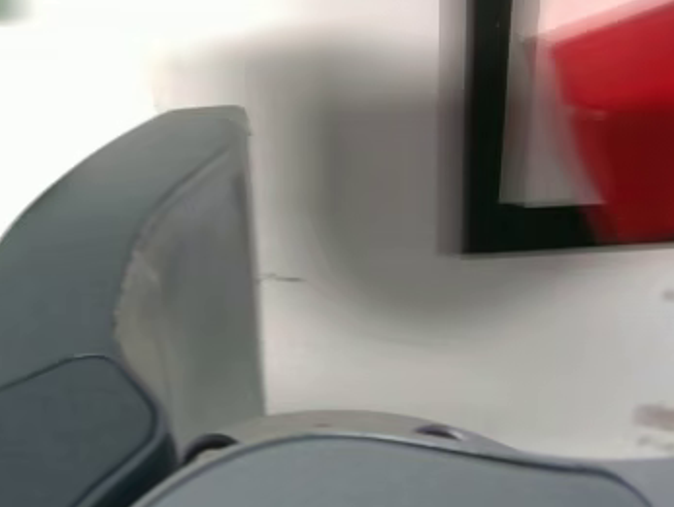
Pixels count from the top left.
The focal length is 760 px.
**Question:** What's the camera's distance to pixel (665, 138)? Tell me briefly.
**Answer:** 6.9 inches, roughly.

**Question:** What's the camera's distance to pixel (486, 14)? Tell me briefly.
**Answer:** 7.7 inches, roughly.

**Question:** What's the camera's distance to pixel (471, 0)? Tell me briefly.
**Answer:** 7.6 inches, roughly.

